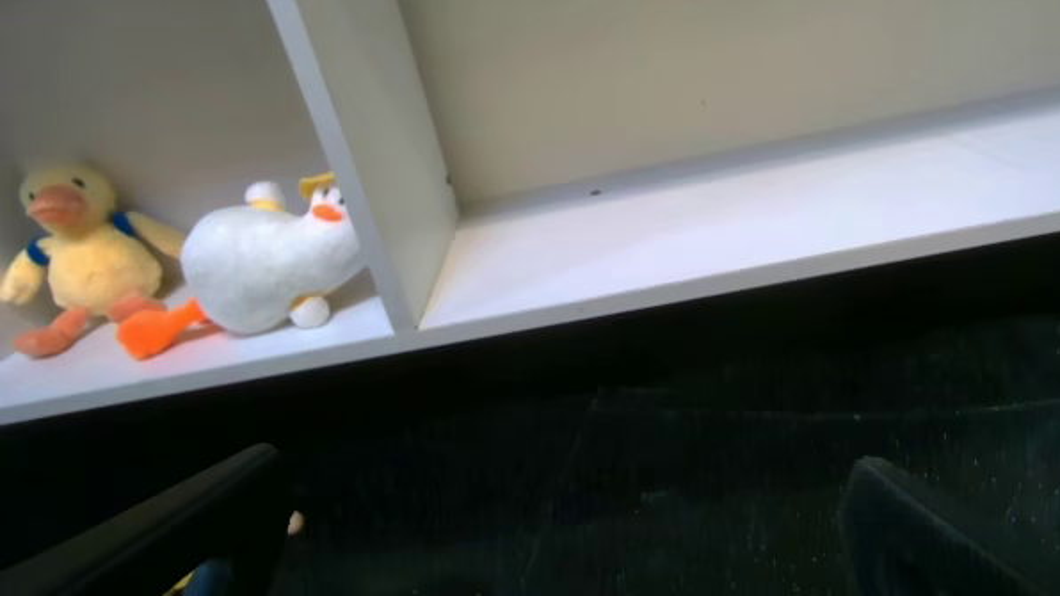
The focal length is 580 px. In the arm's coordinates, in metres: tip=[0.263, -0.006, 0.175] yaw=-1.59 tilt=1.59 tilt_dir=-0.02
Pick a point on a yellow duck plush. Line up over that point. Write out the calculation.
Yellow duck plush: pixel (100, 269)
Going straight down, the gripper lands: below the image
Offset right in the image ≈ -0.347 m
Offset up in the image ≈ 0.279 m
Image right, in the arm's axes = (cos(yaw), sin(yaw)) = (cos(-1.59), sin(-1.59)) = (-0.019, -1.000)
Image up, in the arm's axes = (-sin(yaw), cos(yaw)) = (1.000, -0.019)
Move = offset right · image right + offset up · image up = -0.347 · (-0.019, -1.000) + 0.279 · (1.000, -0.019) = (0.286, 0.342) m
Goal = tip + move = (0.263, -0.006) + (0.286, 0.342) = (0.549, 0.336) m
Distance to move = √(0.286² + 0.342²) = 0.446 m
Lined up already (within 0.02 m)? 0.446 ≥ 0.02, so no
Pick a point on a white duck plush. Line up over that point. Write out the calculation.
White duck plush: pixel (271, 258)
Going straight down, the gripper lands: below the image
Offset right in the image ≈ -0.186 m
Offset up in the image ≈ 0.223 m
Image right, in the arm's axes = (cos(yaw), sin(yaw)) = (cos(-1.59), sin(-1.59)) = (-0.019, -1.000)
Image up, in the arm's axes = (-sin(yaw), cos(yaw)) = (1.000, -0.019)
Move = offset right · image right + offset up · image up = -0.186 · (-0.019, -1.000) + 0.223 · (1.000, -0.019) = (0.227, 0.182) m
Goal = tip + move = (0.263, -0.006) + (0.227, 0.182) = (0.490, 0.176) m
Distance to move = √(0.227² + 0.182²) = 0.291 m
Lined up already (within 0.02 m)? 0.291 ≥ 0.02, so no
